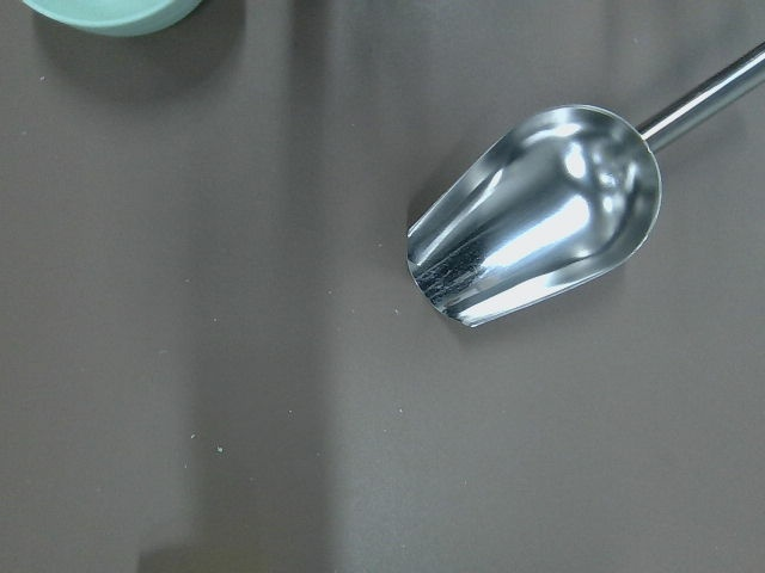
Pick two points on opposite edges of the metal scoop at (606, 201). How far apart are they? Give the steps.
Physical span: about 9.1 cm
Opposite edges: (565, 107), (630, 255)
Apparent span = sqrt((630 - 565)^2 + (255 - 107)^2) = 162 px
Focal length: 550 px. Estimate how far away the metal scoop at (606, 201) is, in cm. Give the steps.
Distance = focal length * physical span / apparent span = 550 * 9.1 / 162 = 30.9 cm
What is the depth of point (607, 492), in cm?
35.1
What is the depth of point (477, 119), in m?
0.348
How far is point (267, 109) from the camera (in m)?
0.350
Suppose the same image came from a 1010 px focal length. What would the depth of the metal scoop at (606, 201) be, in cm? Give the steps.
Distance = focal length * physical span / apparent span = 1010 * 9.1 / 162 = 56.7 cm
